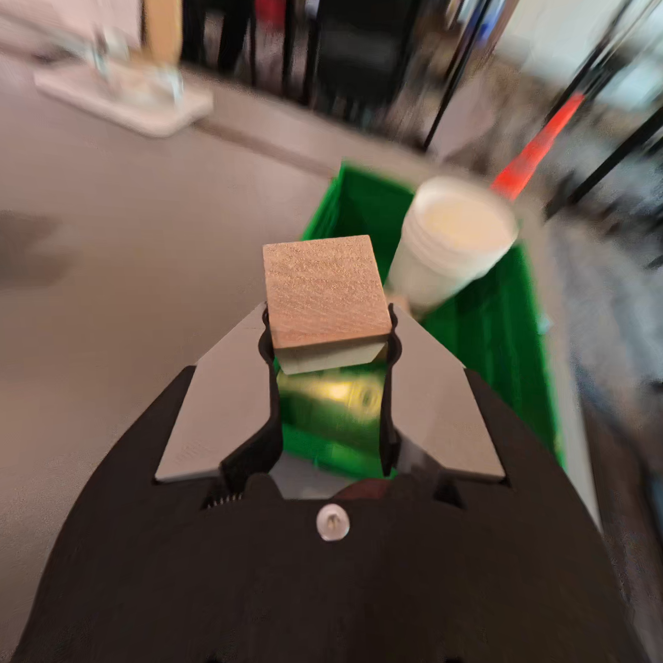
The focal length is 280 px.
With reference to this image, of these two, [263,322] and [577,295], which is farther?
[577,295]

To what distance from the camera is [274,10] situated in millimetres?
2830

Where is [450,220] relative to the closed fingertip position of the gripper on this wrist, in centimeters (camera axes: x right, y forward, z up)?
(10.0, 8.0, 7.9)

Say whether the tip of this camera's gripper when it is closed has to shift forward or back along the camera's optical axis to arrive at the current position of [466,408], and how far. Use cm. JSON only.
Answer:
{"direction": "back", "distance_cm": 7.5}

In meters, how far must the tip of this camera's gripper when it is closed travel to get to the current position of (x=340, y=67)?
1.938

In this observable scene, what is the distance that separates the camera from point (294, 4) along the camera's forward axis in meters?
1.833

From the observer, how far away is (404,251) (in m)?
0.260

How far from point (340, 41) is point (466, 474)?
200.6 centimetres

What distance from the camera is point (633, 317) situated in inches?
64.69

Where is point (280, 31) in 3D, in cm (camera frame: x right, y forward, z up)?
(-53.2, 288.8, 311.4)

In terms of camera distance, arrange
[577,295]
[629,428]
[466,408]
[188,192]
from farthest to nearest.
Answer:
1. [577,295]
2. [629,428]
3. [188,192]
4. [466,408]

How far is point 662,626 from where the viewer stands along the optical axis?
876 millimetres

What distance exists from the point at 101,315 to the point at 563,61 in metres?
7.296

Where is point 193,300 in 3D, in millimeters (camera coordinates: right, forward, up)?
(-147, 298, 33)

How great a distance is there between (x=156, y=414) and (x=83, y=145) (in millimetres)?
513

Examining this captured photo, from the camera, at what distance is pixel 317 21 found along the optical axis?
4.462 feet

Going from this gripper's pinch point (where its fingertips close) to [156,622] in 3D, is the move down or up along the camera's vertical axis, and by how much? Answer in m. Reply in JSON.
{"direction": "down", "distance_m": 0.055}

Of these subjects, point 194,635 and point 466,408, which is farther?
point 466,408

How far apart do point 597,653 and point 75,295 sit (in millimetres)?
382

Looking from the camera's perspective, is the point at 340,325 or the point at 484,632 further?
the point at 340,325

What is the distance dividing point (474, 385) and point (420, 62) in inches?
187.89

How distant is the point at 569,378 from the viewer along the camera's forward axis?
0.345 m

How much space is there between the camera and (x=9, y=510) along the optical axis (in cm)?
19.1

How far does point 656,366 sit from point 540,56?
5840 mm

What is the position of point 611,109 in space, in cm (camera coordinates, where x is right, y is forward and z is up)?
(410.1, 408.1, 326.0)

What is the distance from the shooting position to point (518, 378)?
0.231 metres

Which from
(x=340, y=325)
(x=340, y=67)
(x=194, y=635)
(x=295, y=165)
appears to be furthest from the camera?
(x=340, y=67)
